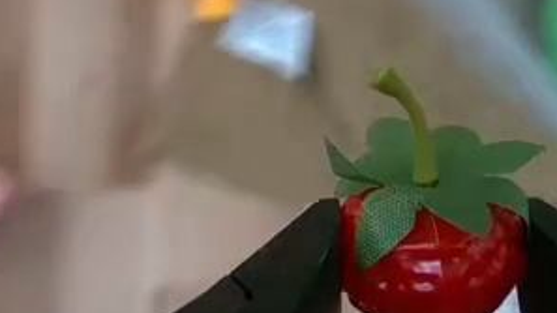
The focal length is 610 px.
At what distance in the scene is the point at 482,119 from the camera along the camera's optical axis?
0.996ft

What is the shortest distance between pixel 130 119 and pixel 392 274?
17.3 cm

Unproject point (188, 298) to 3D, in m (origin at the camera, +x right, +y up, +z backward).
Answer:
(-0.035, -0.058, -0.262)

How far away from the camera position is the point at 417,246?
91 millimetres

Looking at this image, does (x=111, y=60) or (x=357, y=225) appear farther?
(x=111, y=60)

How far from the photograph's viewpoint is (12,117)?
23.2 cm

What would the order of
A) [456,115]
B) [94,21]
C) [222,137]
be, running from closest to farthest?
[94,21], [222,137], [456,115]

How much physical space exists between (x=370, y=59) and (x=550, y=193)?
5.57 inches

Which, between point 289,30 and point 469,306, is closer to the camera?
point 469,306

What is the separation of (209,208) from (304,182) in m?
0.044

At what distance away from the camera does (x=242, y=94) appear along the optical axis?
0.260 m

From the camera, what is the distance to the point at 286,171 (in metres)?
0.271

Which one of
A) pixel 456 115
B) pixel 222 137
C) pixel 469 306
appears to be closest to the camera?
pixel 469 306

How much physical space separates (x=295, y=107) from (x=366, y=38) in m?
0.044

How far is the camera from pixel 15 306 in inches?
9.42

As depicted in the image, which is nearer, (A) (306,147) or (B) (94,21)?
(B) (94,21)

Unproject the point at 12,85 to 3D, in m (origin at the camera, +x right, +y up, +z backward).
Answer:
(-0.092, 0.026, -0.230)

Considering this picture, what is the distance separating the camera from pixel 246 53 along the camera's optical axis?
259 mm

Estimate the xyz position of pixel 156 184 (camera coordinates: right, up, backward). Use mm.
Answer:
(-47, -11, -253)

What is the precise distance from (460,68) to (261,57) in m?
0.104

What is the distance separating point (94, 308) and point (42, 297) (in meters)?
0.019

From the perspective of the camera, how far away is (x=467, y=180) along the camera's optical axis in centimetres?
10.0

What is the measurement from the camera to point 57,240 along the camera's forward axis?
24.2cm
